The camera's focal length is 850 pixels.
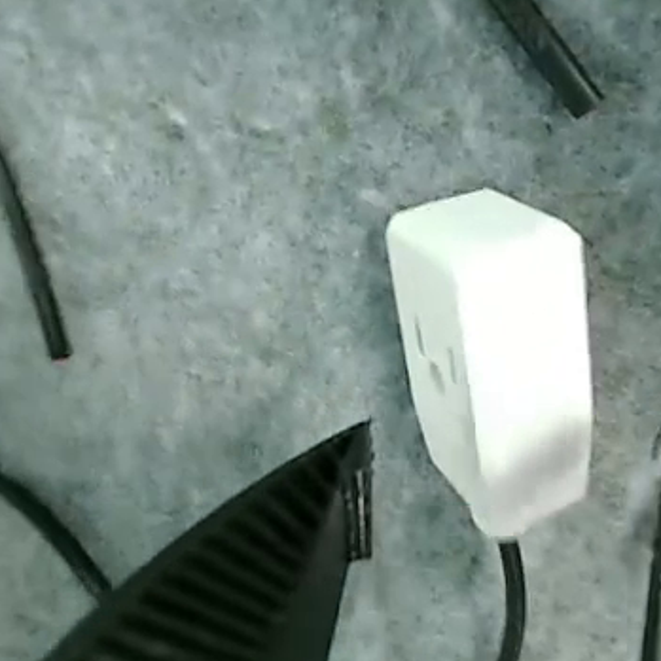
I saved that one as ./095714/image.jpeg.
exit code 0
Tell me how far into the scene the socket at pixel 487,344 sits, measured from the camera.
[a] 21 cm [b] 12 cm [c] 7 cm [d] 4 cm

b

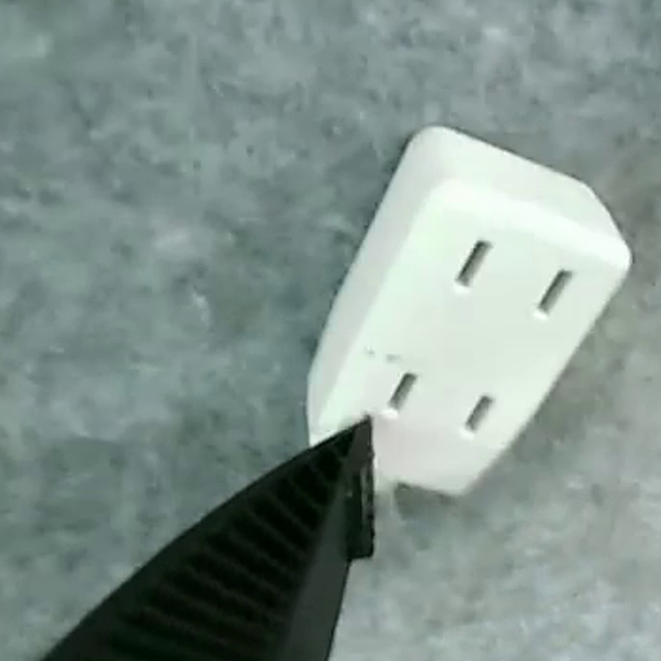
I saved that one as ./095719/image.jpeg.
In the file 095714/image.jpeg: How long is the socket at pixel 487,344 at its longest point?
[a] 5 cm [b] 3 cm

a

